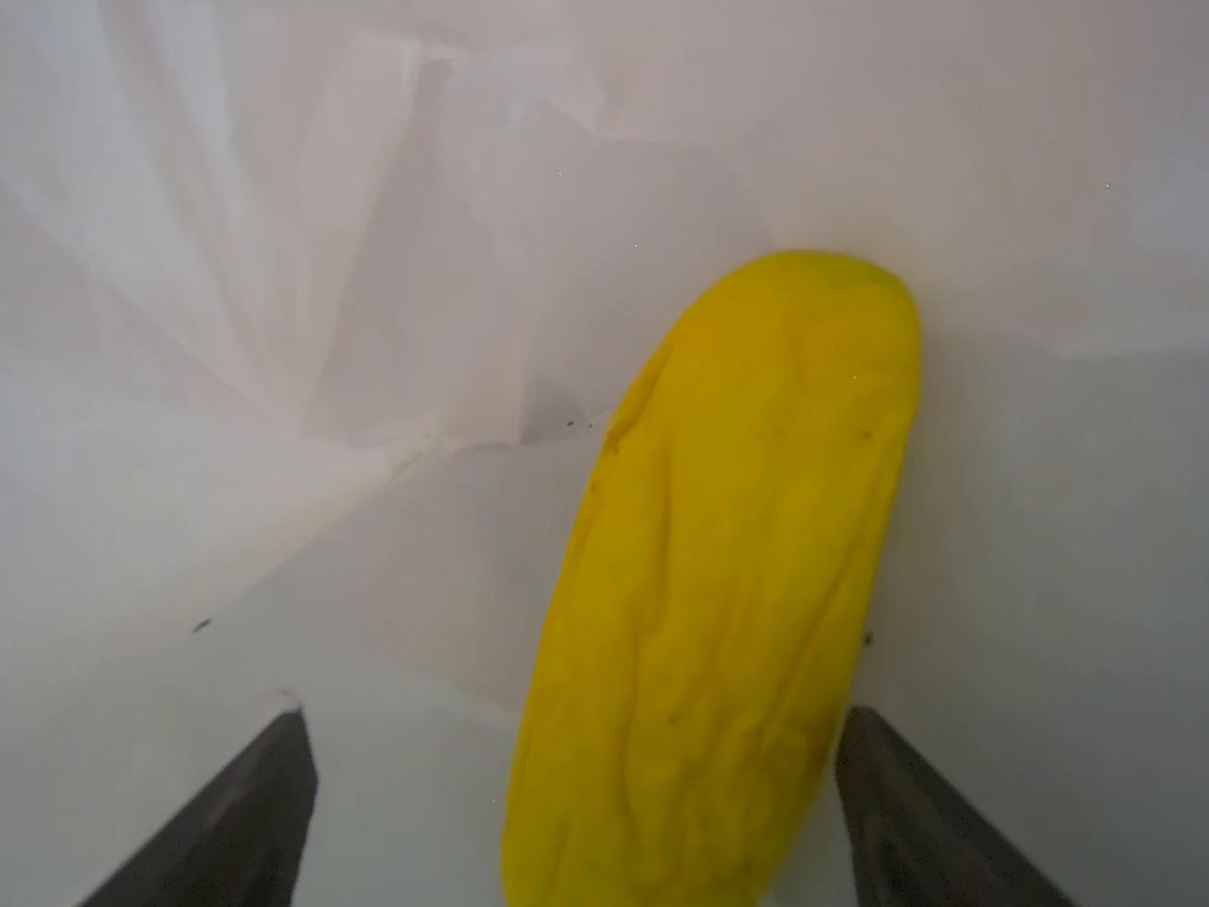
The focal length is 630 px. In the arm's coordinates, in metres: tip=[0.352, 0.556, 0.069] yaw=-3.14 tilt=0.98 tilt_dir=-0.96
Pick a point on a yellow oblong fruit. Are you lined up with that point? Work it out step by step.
Yellow oblong fruit: at (716, 617)
Going straight down, the gripper lands at: (615, 730)
Gap right in the image ~ 0.019 m
Gap up in the image ~ 0.017 m
Image right, in the arm's axes = (cos(yaw), sin(yaw)) = (cos(-3.14), sin(-3.14)) = (-1.000, -0.002)
Image up, in the arm's axes = (-sin(yaw), cos(yaw)) = (0.002, -1.000)
Move = gap right * image right + gap up * image up = 0.019 * (-1.000, -0.002) + 0.017 * (0.002, -1.000) = (-0.019, -0.017) m
Goal = tip + move = (0.352, 0.556) + (-0.019, -0.017) = (0.333, 0.539) m
Length of the move = sqrt((-0.019)**2 + (-0.017)**2) = 0.025 m
Lined up (within 0.02 m)? 0.025 >= 0.02, so no
